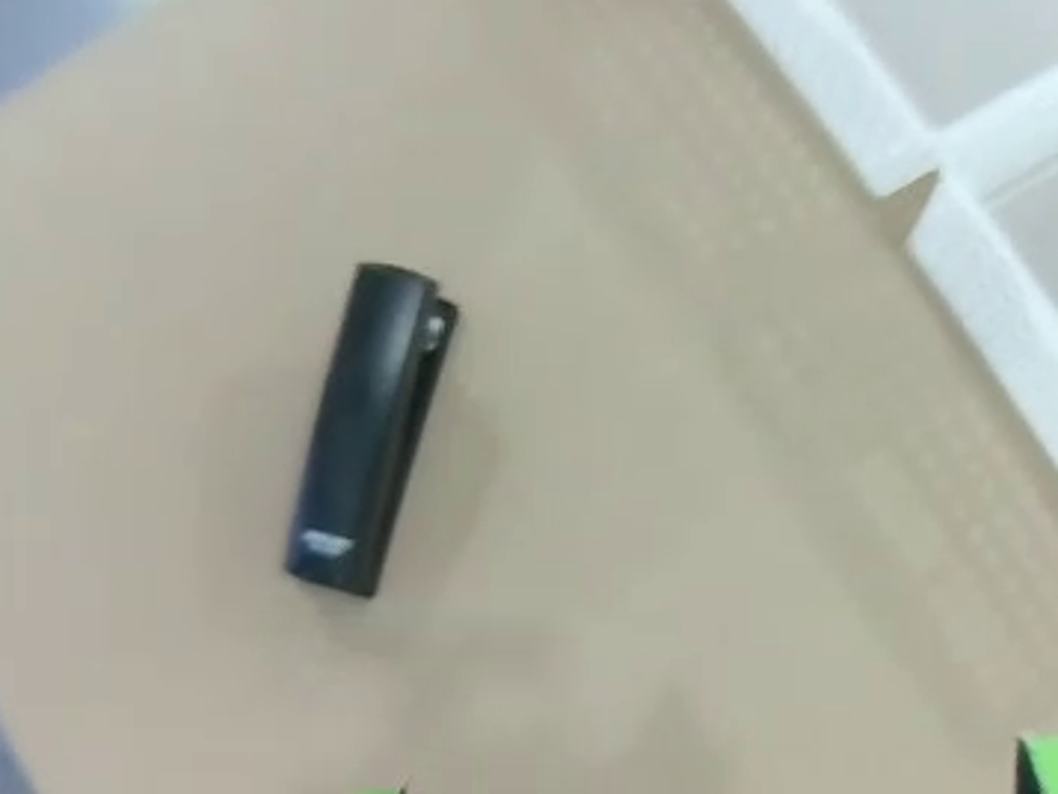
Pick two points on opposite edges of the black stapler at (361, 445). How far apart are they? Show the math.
Real size ~ 11.3 cm
Edge pixels: (320, 585), (413, 273)
Size in pixels = sqrt((413 - 320)**2 + (585 - 273)**2) = 326 px
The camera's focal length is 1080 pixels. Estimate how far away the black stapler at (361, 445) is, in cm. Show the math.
Depth = focal length * real size / size in pixels = 1080 * 11.3 / 326 = 37.4 cm
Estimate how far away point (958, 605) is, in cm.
41.9
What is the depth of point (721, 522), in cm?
41.6
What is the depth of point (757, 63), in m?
0.45
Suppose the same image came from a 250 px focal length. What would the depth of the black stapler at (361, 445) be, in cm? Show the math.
Depth = focal length * real size / size in pixels = 250 * 11.3 / 326 = 8.7 cm
